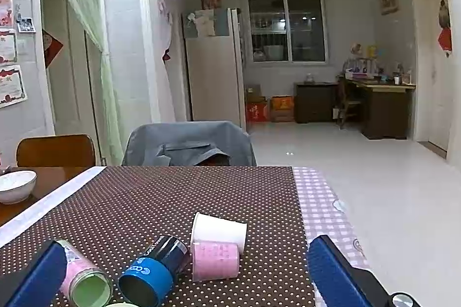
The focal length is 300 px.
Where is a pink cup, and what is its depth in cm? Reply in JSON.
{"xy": [216, 260], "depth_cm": 40.8}
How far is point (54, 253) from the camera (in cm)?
10.1
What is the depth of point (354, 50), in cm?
427.6
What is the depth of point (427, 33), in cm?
263.7
